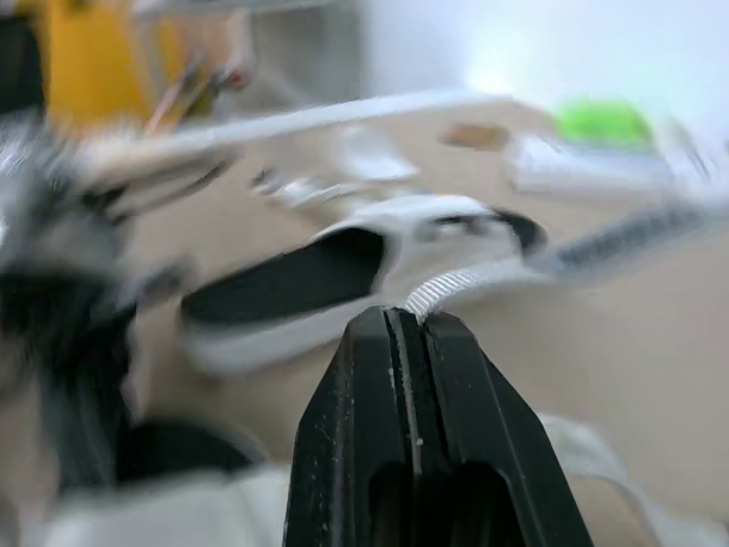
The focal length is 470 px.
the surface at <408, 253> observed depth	25 centimeters
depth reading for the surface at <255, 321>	25 centimeters
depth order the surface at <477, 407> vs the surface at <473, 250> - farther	The surface at <473, 250>
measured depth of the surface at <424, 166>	50 centimeters
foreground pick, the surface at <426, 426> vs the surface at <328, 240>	The surface at <426, 426>
